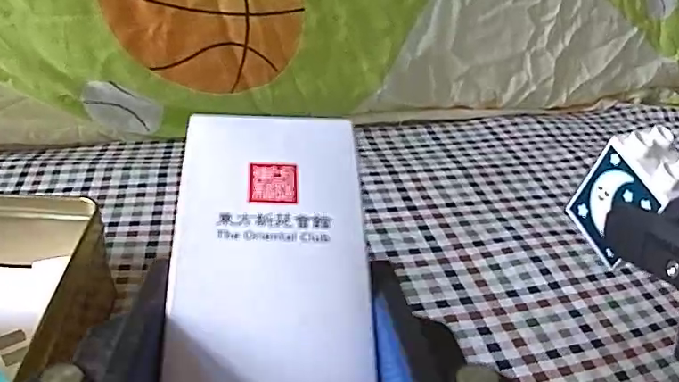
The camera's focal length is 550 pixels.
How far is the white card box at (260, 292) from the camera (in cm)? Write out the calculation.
Actual span ~ 4.0 cm
Endpoints: (168, 289), (371, 296)
Apparent span = sqrt((371 - 168)**2 + (296 - 289)**2) = 203 px
Depth = focal length * actual span / apparent span = 550 * 4.0 / 203 = 10.8 cm
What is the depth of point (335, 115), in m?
0.450
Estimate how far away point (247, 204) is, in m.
0.114
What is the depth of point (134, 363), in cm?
8.3
